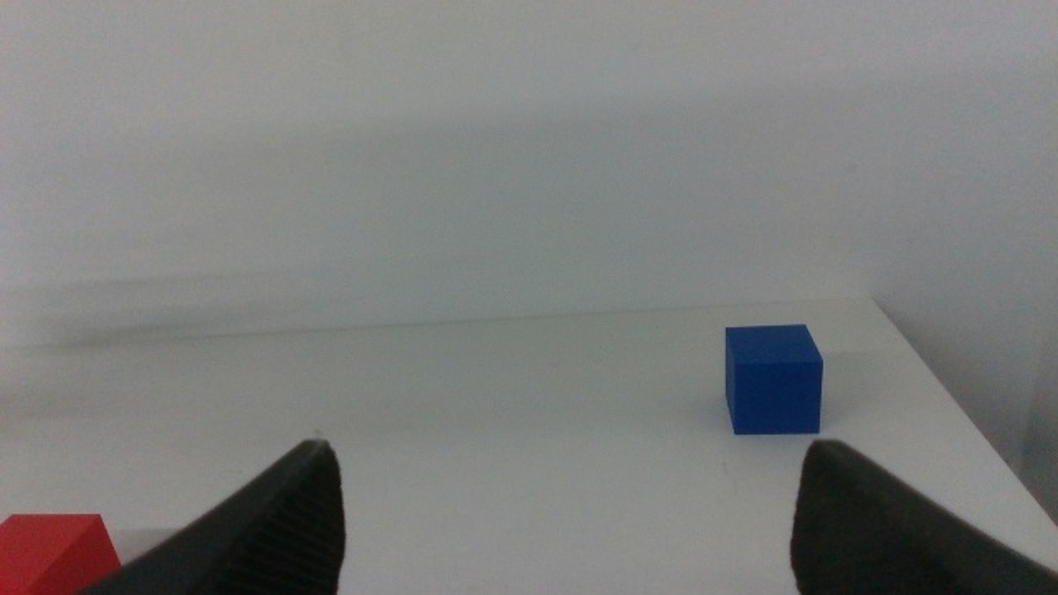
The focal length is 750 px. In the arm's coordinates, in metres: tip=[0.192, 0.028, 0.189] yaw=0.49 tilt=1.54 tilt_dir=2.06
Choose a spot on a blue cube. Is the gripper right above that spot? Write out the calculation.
Blue cube: pixel (772, 354)
Spot straight below the gripper: below the picture
Offset right in the picture ≈ 0.129 m
Offset up in the picture ≈ 0.305 m
Picture right, in the arm's axes = (cos(yaw), sin(yaw)) = (cos(0.49), sin(0.49)) = (0.882, 0.471)
Picture up, in the arm's axes = (-sin(yaw), cos(yaw)) = (-0.471, 0.882)
Move = offset right × picture right + offset up × picture up = 0.129 × (0.882, 0.471) + 0.305 × (-0.471, 0.882) = (-0.030, 0.330) m
New position = tip + move = (0.192, 0.028) + (-0.030, 0.330) = (0.162, 0.358) m
Distance to move = √((-0.030)² + 0.330²) = 0.331 m
Lined up (within 0.02 m)? 0.331 ≥ 0.02, so no
